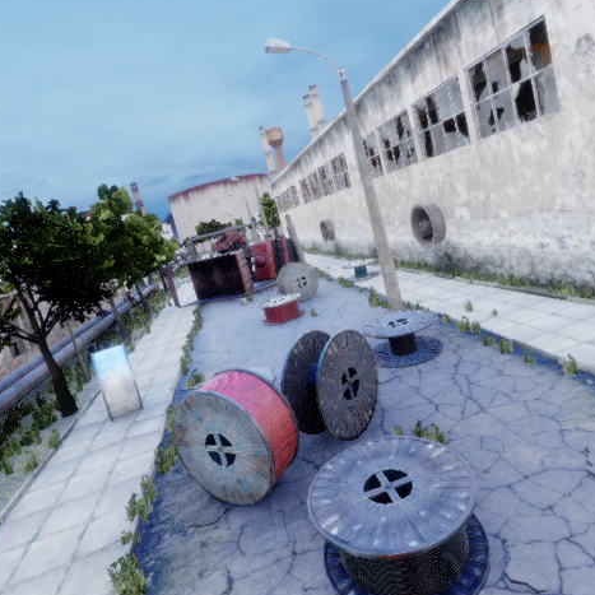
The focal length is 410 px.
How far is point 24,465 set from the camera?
10965mm

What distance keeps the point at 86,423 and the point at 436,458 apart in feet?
35.8

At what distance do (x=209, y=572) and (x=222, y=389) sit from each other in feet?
8.08

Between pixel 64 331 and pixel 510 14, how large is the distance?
28577 mm

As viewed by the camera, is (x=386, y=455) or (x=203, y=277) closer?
(x=386, y=455)

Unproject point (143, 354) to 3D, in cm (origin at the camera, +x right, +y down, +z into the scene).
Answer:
(-725, 261, 1942)

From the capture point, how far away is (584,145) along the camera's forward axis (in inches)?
422

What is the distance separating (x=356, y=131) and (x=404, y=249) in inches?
420

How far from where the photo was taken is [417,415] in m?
8.37

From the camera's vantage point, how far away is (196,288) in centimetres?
3133

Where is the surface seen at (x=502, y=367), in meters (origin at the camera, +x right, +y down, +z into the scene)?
(4.63, 1.54, 9.35)

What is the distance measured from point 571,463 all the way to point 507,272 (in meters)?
10.6

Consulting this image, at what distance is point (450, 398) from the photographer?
8.69 metres

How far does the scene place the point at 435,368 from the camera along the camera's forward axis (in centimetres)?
1016

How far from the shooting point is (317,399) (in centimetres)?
732

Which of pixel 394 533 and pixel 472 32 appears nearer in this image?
pixel 394 533

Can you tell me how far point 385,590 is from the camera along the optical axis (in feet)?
15.8

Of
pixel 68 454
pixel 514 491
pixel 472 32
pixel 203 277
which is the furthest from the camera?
pixel 203 277

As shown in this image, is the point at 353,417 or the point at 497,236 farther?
the point at 497,236

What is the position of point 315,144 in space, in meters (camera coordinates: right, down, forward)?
(1.52, -13.10, 33.78)

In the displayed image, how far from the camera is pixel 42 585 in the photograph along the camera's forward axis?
6.60 meters

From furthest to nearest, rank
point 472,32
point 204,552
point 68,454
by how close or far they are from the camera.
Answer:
1. point 472,32
2. point 68,454
3. point 204,552

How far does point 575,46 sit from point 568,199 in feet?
13.3
